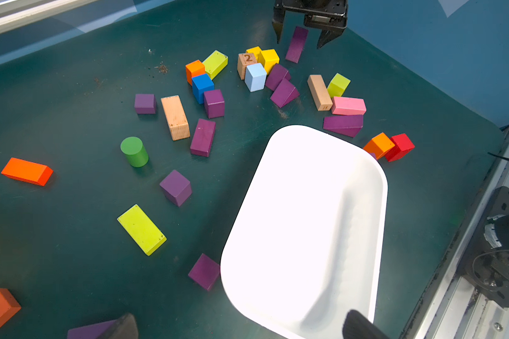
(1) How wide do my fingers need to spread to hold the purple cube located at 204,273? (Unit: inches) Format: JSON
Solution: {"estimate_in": 1.2}
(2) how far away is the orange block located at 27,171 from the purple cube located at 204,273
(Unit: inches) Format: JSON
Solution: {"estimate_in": 10.6}
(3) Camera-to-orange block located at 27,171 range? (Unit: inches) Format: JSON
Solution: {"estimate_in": 11.0}
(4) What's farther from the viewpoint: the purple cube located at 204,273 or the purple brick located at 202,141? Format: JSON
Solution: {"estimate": "purple brick"}
